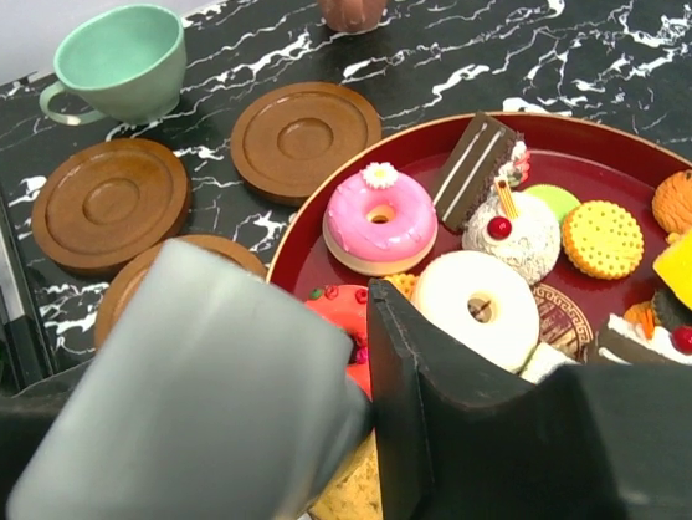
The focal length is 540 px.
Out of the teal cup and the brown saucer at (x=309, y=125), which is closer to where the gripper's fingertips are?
The brown saucer
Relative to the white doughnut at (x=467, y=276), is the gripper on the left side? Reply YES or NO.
YES
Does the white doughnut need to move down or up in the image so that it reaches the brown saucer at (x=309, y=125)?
Up
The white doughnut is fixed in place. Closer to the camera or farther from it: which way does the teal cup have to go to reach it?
Closer
